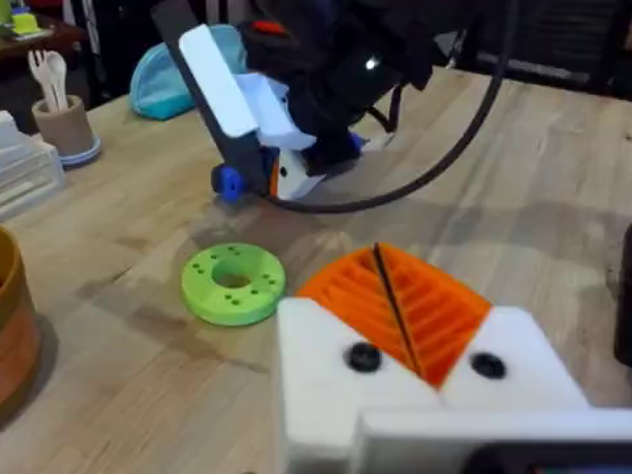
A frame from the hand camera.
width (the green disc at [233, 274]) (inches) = 3.3
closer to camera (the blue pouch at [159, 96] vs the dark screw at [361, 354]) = dark screw
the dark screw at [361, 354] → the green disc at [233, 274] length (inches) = 12.4
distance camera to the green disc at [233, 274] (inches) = 16.8
